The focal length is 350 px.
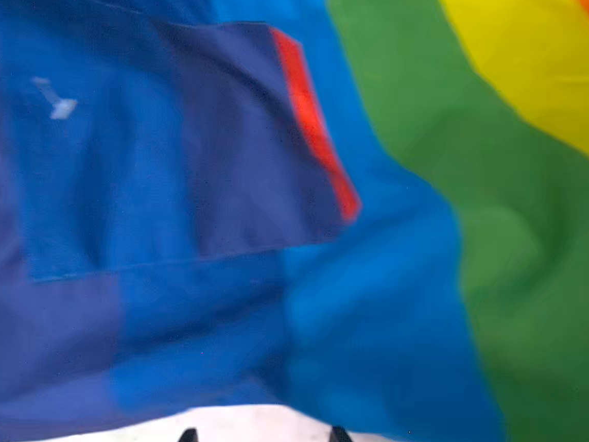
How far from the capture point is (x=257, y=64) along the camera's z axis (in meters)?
0.17

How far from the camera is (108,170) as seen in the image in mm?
122

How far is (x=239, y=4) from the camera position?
176mm

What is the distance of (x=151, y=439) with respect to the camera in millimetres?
165

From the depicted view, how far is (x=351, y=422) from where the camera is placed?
0.526 feet

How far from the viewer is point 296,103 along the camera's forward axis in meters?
0.17

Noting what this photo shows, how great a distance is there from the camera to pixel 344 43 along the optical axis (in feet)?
0.58

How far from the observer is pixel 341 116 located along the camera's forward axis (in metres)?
0.17

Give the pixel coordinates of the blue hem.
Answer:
(237,191)
